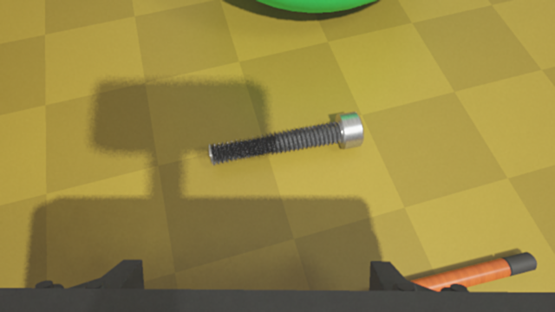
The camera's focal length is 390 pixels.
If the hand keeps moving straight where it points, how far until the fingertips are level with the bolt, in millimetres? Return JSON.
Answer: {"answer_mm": 65}
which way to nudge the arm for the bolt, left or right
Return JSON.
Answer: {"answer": "right"}
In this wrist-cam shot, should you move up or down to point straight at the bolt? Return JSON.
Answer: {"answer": "up"}
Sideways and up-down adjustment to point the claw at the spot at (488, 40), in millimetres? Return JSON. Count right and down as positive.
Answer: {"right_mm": 135, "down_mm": -96}
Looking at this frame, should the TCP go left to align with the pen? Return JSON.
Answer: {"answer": false}
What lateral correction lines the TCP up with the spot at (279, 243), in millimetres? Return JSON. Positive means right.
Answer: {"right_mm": 8}
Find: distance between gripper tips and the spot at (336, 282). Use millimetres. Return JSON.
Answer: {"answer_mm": 51}
